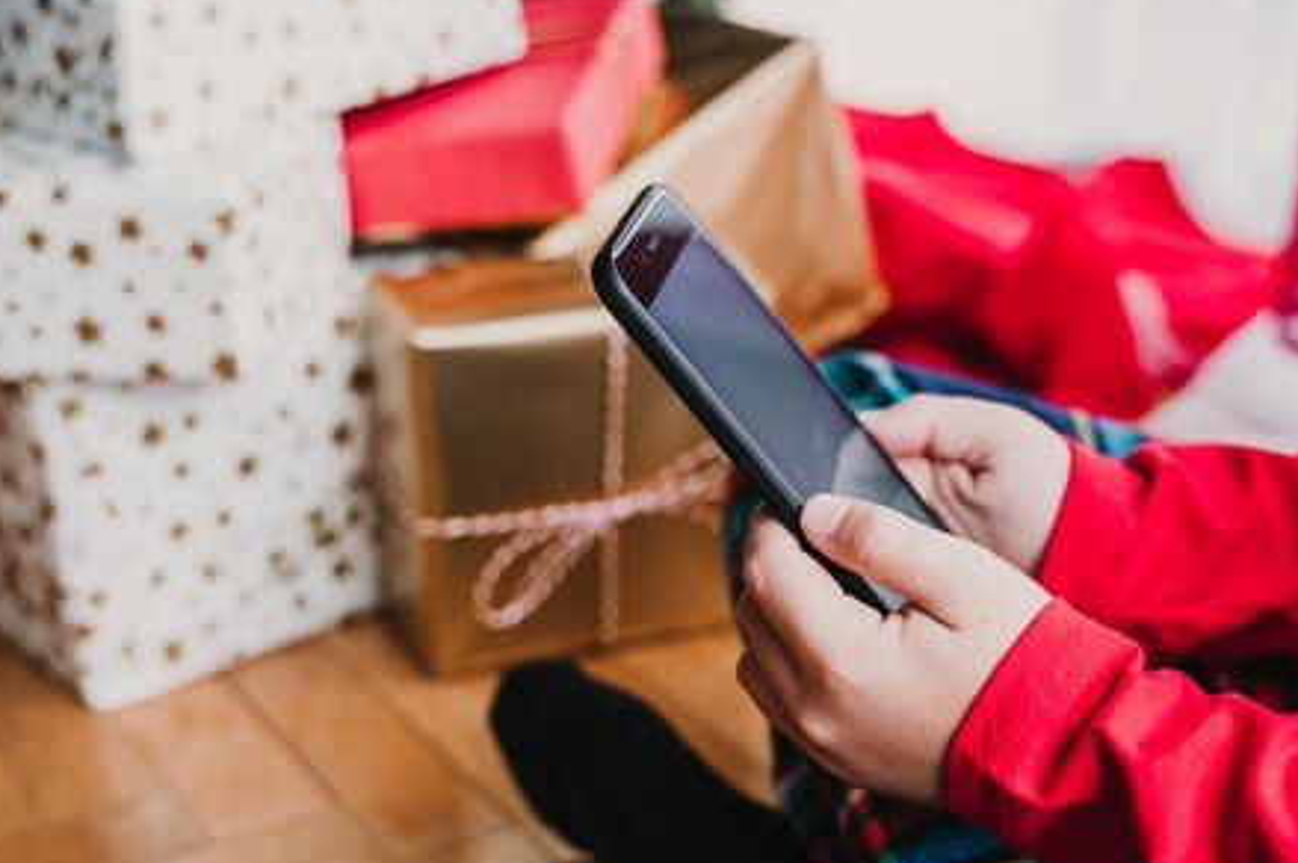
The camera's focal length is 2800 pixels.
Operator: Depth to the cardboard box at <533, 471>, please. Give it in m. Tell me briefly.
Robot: Maybe 1.62 m.
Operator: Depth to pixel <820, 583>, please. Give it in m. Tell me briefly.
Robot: Maybe 1.18 m.
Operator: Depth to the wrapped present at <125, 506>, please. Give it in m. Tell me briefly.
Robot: Maybe 1.62 m.
